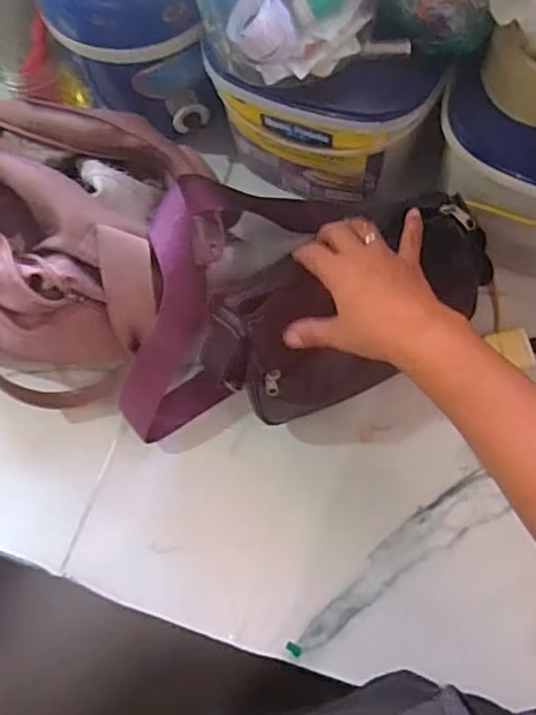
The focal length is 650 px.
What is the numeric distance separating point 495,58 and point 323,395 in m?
0.316

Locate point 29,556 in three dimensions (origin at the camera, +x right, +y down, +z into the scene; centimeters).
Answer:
(-21.2, 17.6, 60.4)

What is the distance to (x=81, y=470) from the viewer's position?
625 mm

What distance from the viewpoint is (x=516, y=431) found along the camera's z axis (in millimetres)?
382

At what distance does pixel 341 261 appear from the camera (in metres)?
0.483

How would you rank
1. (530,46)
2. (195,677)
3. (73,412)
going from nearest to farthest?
(530,46), (73,412), (195,677)

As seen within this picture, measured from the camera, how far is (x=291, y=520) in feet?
1.965

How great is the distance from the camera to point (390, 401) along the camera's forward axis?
24.32 inches

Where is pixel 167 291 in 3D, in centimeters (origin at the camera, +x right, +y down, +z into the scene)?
(-7.8, -5.2, 51.0)

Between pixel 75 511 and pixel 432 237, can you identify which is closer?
pixel 432 237

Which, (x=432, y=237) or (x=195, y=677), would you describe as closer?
(x=432, y=237)

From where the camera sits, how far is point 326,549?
0.589 m

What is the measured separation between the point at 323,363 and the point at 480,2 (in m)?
0.319

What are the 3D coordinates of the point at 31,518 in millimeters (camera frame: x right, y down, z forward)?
(-215, 146, 617)

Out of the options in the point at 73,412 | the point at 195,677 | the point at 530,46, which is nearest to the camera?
the point at 530,46

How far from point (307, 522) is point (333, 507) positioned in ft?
0.090

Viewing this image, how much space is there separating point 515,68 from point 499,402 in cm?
28.7

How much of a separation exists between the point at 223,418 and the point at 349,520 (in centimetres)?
15.1

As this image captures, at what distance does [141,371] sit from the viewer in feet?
1.884

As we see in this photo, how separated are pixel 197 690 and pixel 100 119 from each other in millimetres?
1232

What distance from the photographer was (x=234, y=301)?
1.686 feet

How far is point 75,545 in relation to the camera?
1.974 ft

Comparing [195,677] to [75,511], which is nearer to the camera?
[75,511]
